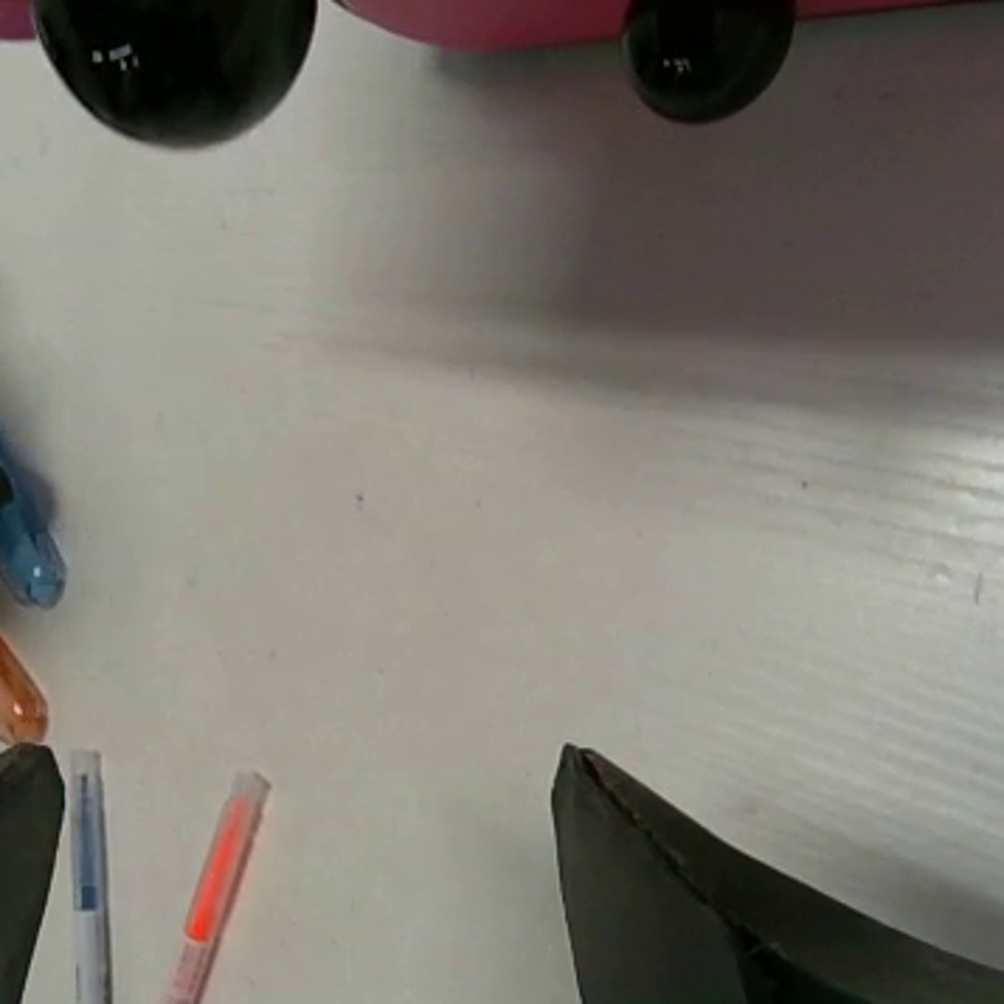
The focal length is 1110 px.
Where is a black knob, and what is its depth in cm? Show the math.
Pixel: (178, 52)
Edges: (49, 53), (305, 53)
Apparent size = 305 - 49 = 256 px
Actual size ≈ 2.7 cm
Depth = focal length · actual size / apparent size = 1110 · 2.7 / 256 = 11.7 cm
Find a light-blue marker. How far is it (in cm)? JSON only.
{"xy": [85, 763], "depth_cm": 37.2}
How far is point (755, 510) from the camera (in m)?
0.228
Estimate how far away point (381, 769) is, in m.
0.293
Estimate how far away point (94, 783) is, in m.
0.371
